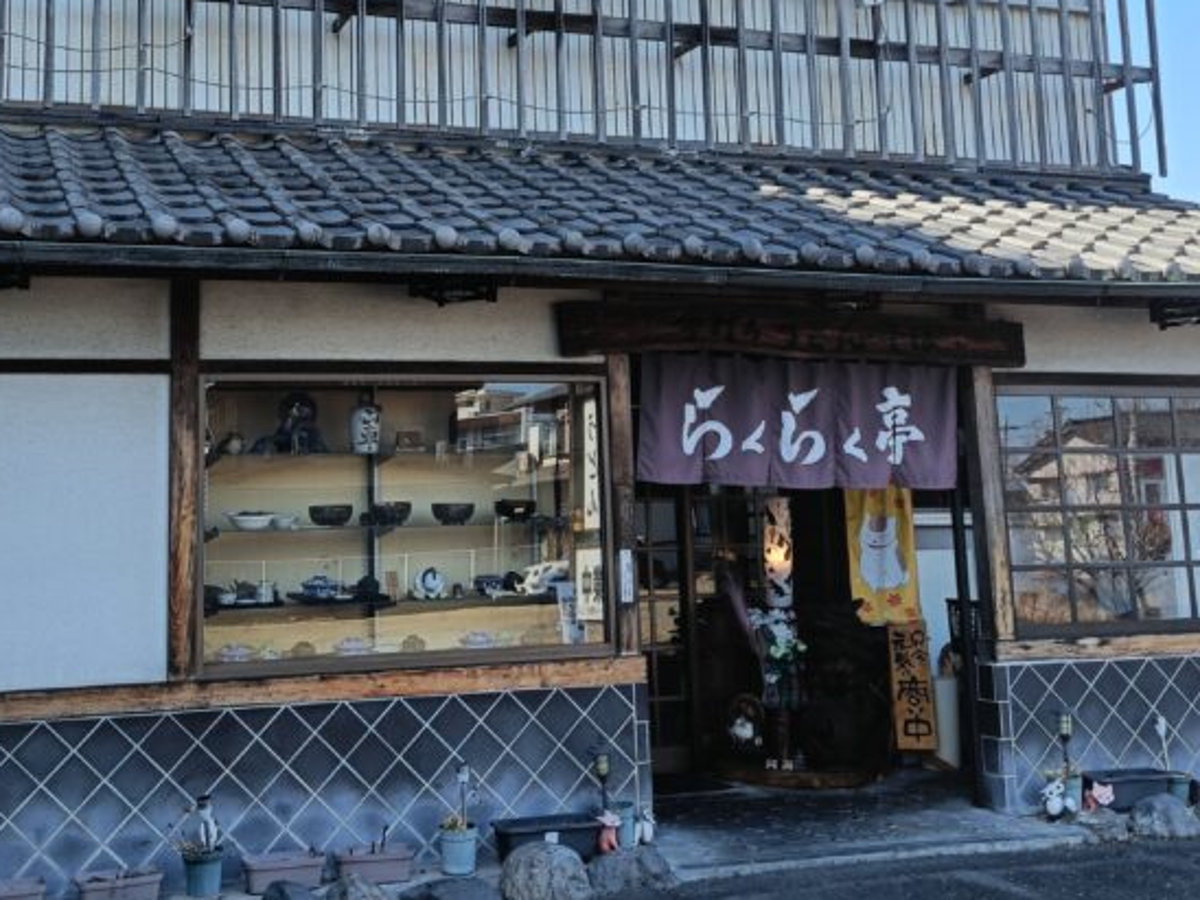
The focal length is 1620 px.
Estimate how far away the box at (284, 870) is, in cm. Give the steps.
Edge pixels: (244, 877), (327, 863)
Physical span ≈ 30.4 cm
Span in pixels = √((327 - 244)² + (877 - 863)²) = 84 px
Depth = focal length · physical span / span in pixels = 1620 · 30.4 / 84 = 586.3 cm
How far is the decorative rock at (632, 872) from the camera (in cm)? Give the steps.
Edge pixels: (588, 875), (672, 866)
Physical span ≈ 32.1 cm
Span in pixels = √((672 - 588)² + (875 - 866)²) = 84 px
Depth = focal length · physical span / span in pixels = 1620 · 32.1 / 84 = 619.1 cm
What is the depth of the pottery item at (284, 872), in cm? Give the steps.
Edge pixels: (243, 877), (327, 864)
Physical span ≈ 30.5 cm
Span in pixels = √((327 - 243)² + (877 - 864)²) = 85 px
Depth = focal length · physical span / span in pixels = 1620 · 30.5 / 85 = 581.3 cm
